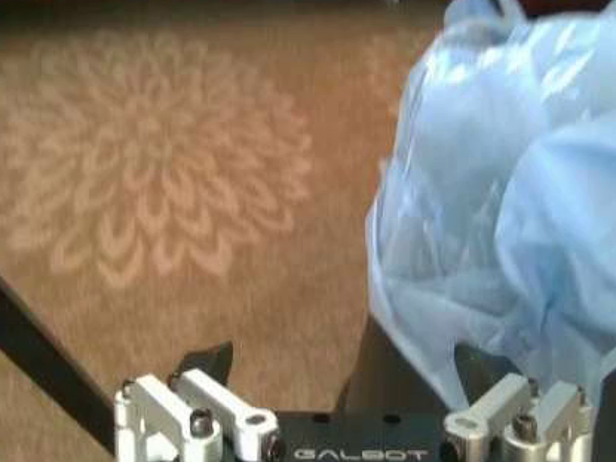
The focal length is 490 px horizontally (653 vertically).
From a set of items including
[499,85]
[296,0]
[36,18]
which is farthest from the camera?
[296,0]

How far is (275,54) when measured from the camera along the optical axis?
2.778 feet

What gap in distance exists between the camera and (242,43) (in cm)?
84.8

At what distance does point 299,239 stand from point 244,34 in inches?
16.79

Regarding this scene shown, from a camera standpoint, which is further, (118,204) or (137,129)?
(137,129)

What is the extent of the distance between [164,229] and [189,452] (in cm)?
43.3

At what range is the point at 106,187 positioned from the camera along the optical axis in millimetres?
554

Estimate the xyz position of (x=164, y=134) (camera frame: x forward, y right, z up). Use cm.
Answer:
(63.7, -18.9, 9.6)

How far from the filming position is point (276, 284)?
1.694ft

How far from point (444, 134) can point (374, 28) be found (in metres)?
0.826

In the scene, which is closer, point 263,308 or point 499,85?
point 499,85

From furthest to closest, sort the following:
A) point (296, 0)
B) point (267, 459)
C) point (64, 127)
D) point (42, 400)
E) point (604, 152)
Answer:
point (296, 0) > point (64, 127) > point (42, 400) > point (604, 152) > point (267, 459)

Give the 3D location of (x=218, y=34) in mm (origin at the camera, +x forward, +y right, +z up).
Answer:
(852, -158, 262)

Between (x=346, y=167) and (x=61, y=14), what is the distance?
0.504 meters

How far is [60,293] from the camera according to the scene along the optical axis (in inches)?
18.04

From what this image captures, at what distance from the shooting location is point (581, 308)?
0.186 metres

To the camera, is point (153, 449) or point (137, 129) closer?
point (153, 449)

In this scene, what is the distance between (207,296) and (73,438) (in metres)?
0.151

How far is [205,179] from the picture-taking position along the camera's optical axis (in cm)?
59.8

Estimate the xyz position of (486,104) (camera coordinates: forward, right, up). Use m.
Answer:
(0.228, 0.086, 0.046)

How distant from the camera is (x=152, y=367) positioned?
0.432 metres

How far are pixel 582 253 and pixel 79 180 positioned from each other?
522 mm

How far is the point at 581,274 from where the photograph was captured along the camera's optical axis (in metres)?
0.181
